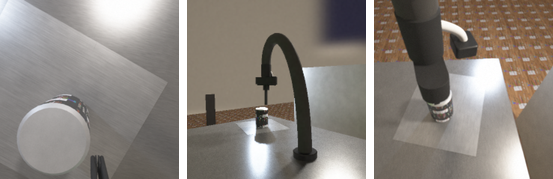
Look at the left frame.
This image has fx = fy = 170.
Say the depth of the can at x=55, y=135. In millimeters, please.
165 millimetres.
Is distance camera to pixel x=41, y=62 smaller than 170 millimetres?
No.
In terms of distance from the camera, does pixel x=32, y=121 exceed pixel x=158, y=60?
No.
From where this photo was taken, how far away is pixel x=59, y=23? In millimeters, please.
267 millimetres.
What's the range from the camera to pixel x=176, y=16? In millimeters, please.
271 millimetres.
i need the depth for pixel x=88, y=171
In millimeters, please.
281 millimetres.
